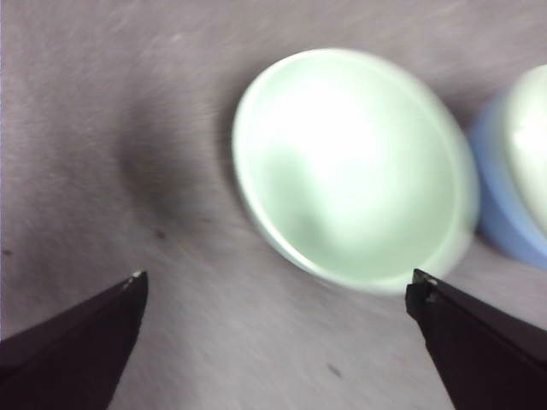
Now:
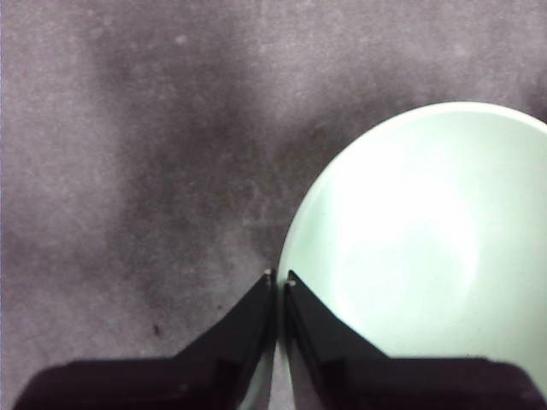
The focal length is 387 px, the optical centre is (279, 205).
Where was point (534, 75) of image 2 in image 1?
[431, 82]
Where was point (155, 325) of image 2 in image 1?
[158, 234]
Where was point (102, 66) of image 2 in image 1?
[120, 50]
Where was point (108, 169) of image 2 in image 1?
[123, 120]
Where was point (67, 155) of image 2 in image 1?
[92, 108]
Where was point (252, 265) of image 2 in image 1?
[234, 195]
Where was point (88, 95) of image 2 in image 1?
[109, 68]
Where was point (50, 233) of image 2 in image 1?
[77, 162]
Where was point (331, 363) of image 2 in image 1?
on the gripper
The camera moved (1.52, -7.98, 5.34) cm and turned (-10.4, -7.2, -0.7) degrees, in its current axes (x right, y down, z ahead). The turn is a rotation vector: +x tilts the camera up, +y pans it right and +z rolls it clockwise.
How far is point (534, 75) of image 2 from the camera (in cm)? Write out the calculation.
Match in image 1: (431, 82)
Lens distortion: small
Corrected for the turn = (431, 82) rotated by (10.4, 7.2, 0.7) degrees = (508, -10)
Shift in y = -10 - 75 = -85 px
Pixels from centre = -10 - 205 = -215 px
Depth = (focal length * move down - pixels from centre * move ahead) / shift = (387 * (-7.98) - (-215) * 5.34) / (-85) = (-3088.26 - (-1148.1)) / (-85) = -1940.16 / (-85) = 22.8 cm
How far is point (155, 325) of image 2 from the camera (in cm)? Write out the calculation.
Match in image 1: (158, 234)
Lens distortion: small
Corrected for the turn = (158, 234) rotated by (10.4, 7.2, 0.7) degrees = (210, 162)
Shift in y = 162 - 325 = -163 px
Pixels from centre = 162 - 205 = -43 px
Depth = (focal length * move down - pixels from centre * move ahead) / shift = (387 * (-7.98) - (-43) * 5.34) / (-163) = (-3088.26 - (-229.62)) / (-163) = -2858.64 / (-163) = 17.5 cm
